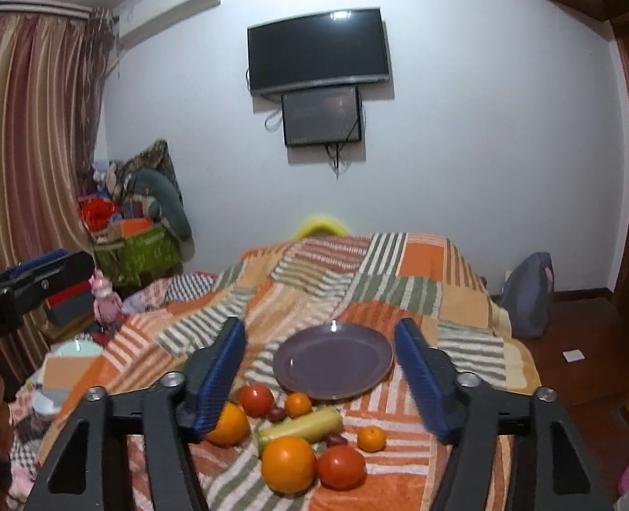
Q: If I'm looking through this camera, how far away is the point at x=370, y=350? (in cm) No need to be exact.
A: I'd estimate 45 cm.
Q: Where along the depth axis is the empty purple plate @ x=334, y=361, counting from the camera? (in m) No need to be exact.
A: 0.44 m.
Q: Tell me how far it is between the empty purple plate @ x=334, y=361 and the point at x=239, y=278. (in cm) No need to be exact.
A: Roughly 42 cm in a straight line.
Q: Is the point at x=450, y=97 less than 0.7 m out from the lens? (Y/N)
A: N.
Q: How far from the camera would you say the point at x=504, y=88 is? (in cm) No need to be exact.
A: Roughly 106 cm.
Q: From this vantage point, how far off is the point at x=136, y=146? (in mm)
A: Roughly 1631 mm from the viewpoint.
